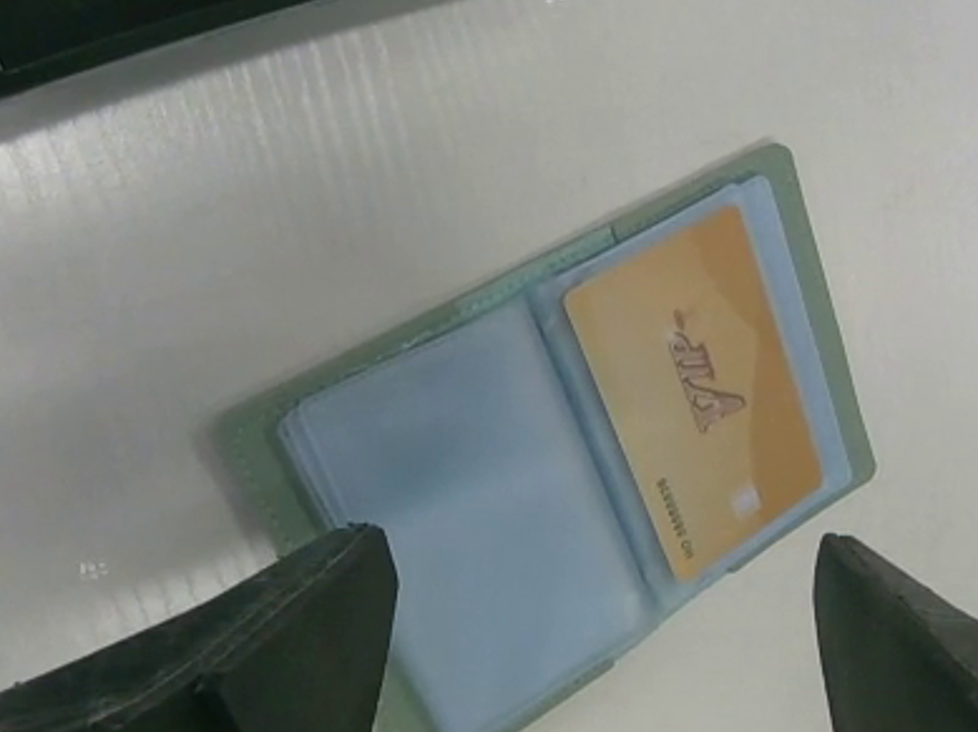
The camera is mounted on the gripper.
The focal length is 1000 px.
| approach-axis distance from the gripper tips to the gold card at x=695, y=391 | 85 millimetres. |
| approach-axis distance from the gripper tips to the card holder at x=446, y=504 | 47 millimetres. |
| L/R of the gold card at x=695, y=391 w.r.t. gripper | Right. |
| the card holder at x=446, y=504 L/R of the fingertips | Left. |
